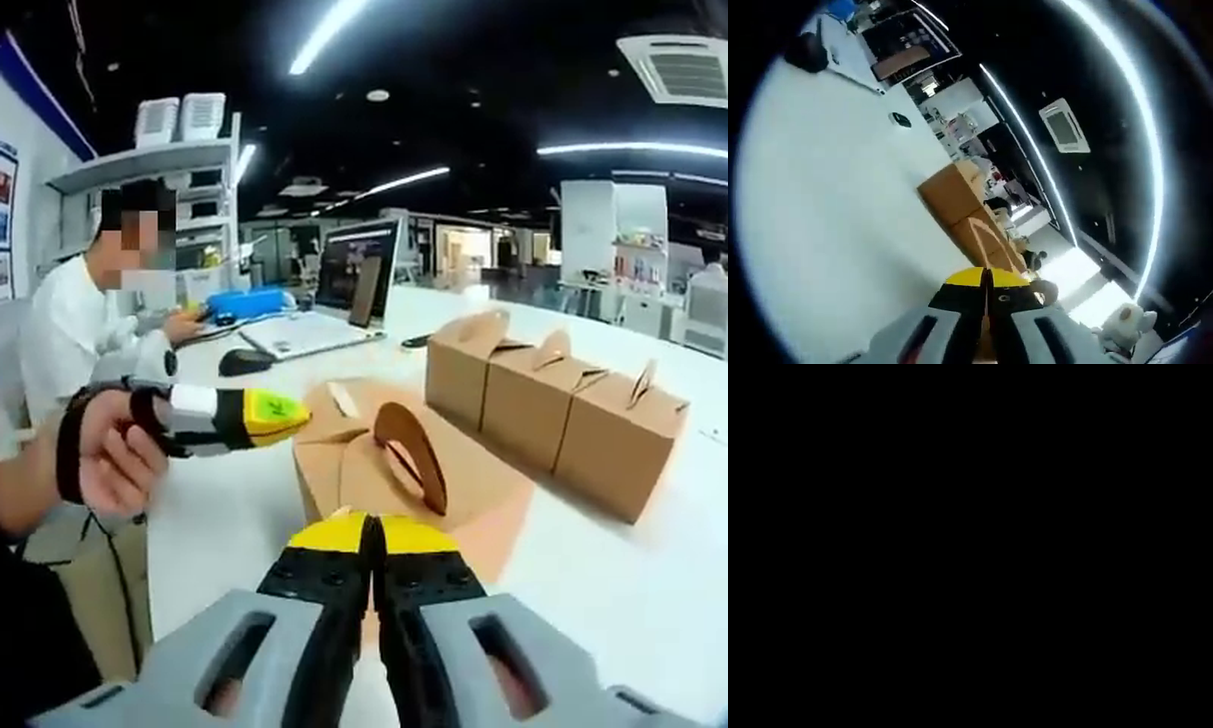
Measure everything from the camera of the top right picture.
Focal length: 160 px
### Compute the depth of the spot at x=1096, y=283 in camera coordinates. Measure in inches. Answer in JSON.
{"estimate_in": 117.0}

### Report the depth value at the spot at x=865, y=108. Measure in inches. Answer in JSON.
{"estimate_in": 8.6}

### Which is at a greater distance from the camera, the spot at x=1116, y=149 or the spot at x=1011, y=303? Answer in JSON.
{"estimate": "spot at x=1116, y=149"}

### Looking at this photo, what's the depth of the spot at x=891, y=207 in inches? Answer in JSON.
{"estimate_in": 6.9}

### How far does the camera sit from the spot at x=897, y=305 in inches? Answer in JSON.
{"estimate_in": 3.6}

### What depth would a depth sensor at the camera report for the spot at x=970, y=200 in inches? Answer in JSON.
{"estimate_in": 11.9}

